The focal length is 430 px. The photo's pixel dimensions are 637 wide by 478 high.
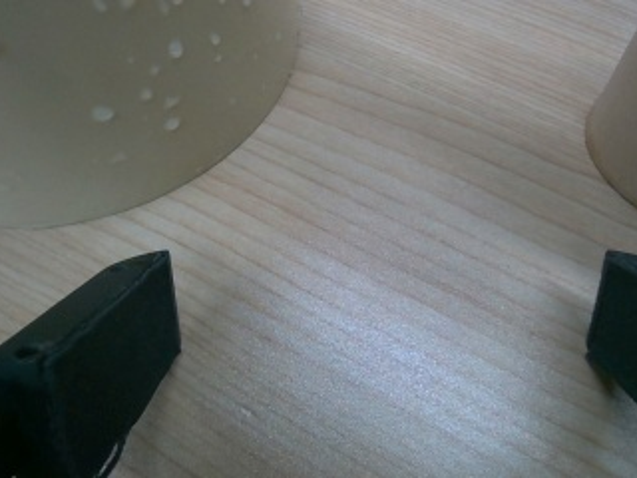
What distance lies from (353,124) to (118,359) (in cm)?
8.8

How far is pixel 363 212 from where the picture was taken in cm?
11.3

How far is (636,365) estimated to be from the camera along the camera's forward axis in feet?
0.233

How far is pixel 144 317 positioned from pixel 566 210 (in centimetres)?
10.3

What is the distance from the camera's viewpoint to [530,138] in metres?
0.120

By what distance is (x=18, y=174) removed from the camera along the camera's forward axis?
9.3cm

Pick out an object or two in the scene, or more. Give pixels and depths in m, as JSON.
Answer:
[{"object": "container", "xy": [94, 98], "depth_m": 0.084}]

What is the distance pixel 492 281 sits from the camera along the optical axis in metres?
0.103

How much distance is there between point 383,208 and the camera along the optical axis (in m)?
0.113

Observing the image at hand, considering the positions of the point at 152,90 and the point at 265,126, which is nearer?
the point at 152,90

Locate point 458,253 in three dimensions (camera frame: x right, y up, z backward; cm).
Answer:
(3.5, -0.4, -10.6)

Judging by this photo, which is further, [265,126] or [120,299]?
[265,126]

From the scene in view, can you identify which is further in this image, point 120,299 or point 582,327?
point 582,327

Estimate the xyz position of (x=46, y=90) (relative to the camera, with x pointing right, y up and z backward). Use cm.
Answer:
(-4.8, 2.6, -7.9)

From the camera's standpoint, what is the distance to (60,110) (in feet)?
0.272

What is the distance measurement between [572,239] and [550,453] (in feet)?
0.168

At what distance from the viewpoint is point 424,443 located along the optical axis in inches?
3.49

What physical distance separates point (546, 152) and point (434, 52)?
0.049m
